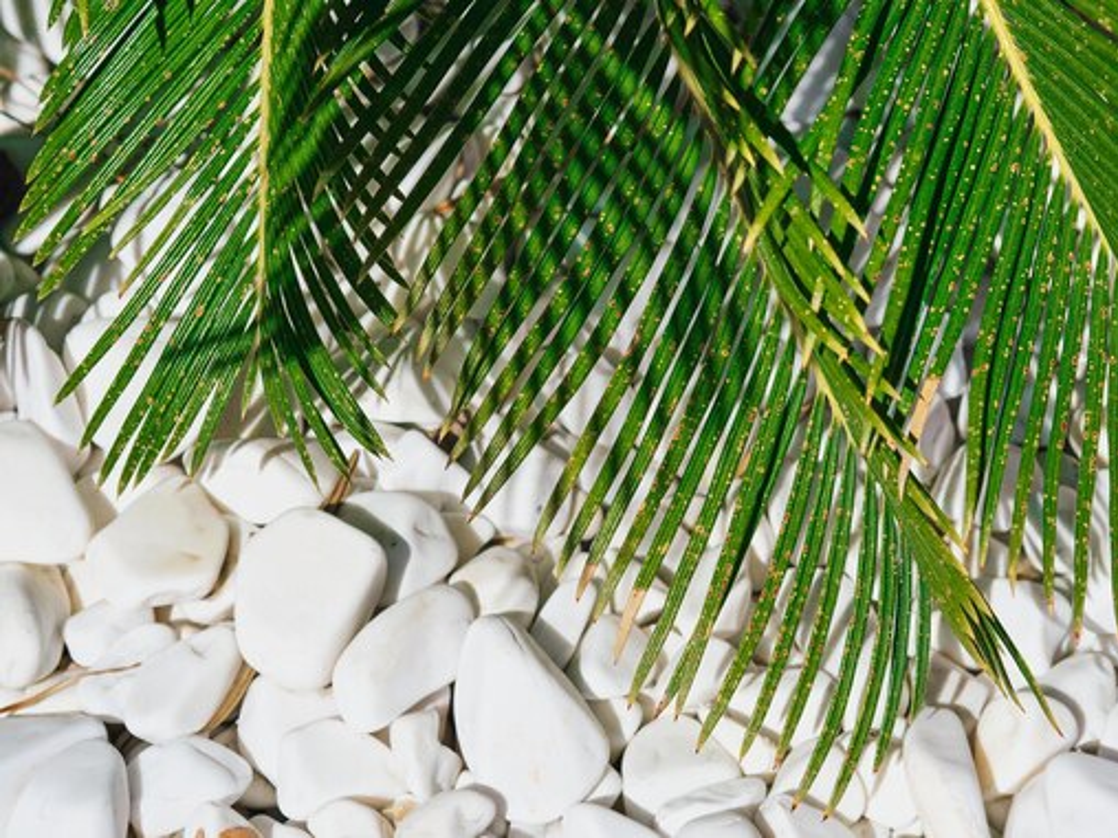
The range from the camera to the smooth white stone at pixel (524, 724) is eighty-six centimetres.
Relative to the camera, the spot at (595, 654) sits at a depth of eighty-eight centimetres.
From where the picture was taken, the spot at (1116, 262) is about seventy-five centimetres away.
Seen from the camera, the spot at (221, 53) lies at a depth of eighty centimetres.
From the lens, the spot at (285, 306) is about eighty centimetres away.
